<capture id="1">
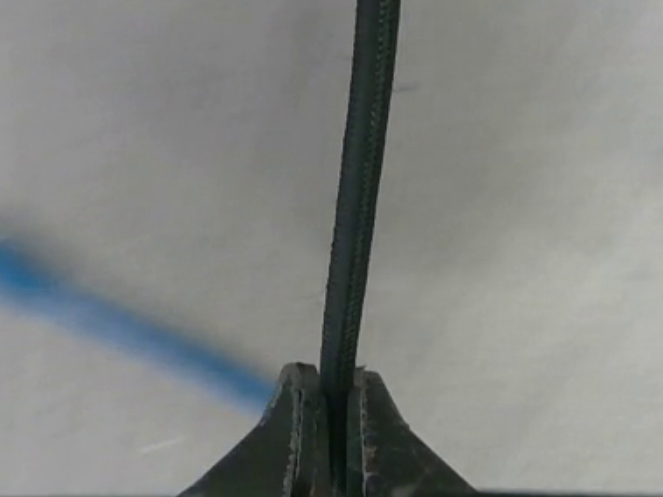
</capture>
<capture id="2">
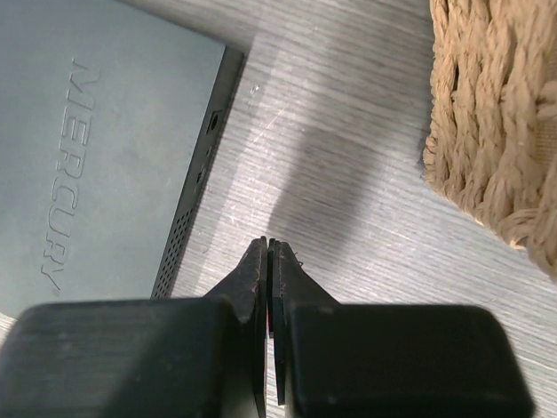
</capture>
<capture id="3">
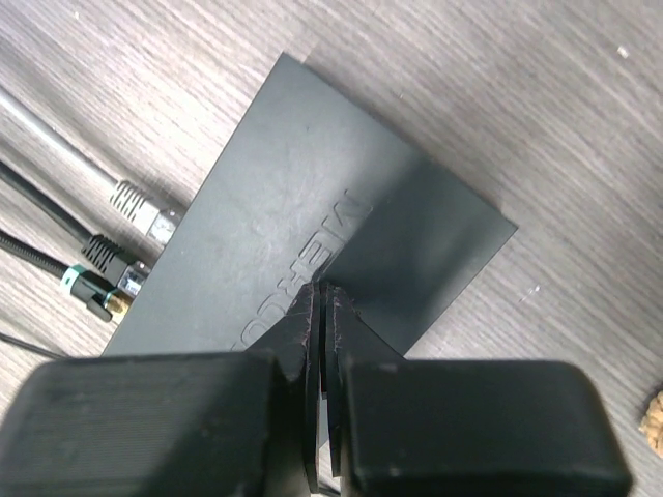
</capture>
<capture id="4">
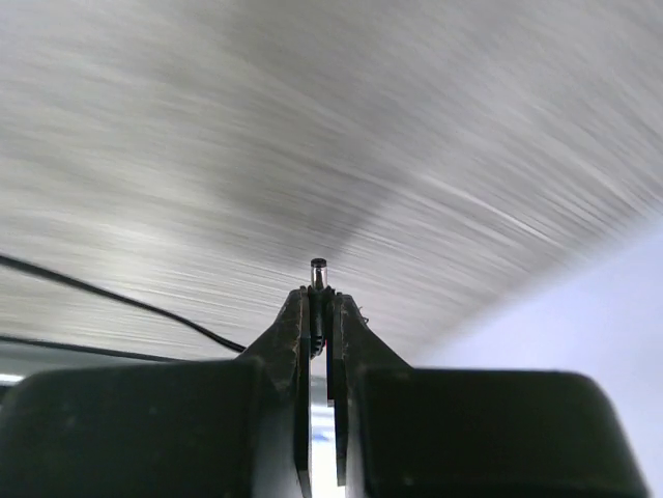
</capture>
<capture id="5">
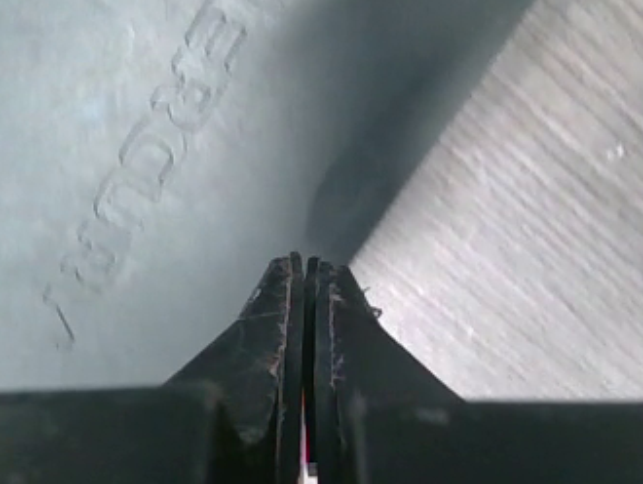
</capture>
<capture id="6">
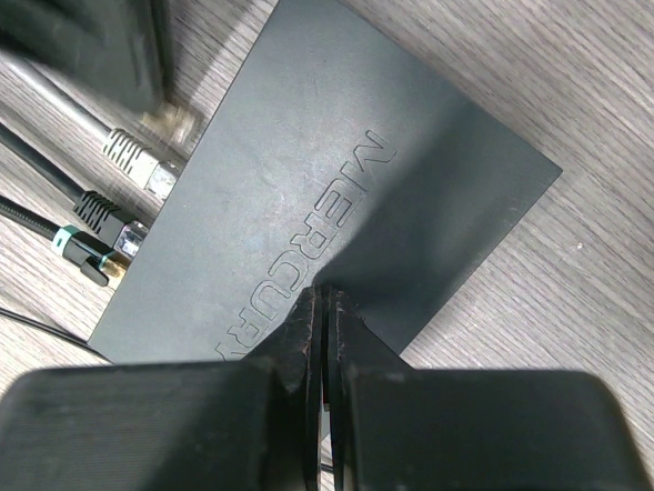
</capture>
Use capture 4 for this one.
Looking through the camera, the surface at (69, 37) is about 9.3 centimetres away.
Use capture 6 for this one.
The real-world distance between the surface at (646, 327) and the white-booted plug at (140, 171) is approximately 19.8 centimetres.
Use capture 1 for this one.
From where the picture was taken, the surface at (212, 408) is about 22.1 centimetres away.
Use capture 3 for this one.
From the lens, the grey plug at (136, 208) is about 16.5 centimetres away.
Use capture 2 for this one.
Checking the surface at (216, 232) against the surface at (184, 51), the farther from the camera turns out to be the surface at (216, 232).
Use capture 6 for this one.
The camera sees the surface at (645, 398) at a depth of 16.7 centimetres.
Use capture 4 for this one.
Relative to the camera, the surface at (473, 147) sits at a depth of 13.9 centimetres.
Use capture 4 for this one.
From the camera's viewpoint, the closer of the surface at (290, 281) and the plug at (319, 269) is the plug at (319, 269).
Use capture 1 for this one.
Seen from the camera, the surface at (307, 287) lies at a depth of 18.6 centimetres.
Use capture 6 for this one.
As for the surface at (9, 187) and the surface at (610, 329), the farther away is the surface at (9, 187).
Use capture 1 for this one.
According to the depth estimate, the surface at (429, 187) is 16.1 centimetres from the camera.
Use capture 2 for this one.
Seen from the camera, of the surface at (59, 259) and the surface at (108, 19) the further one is the surface at (59, 259).
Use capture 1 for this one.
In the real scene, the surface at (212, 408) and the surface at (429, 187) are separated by 10.8 centimetres, point to point.
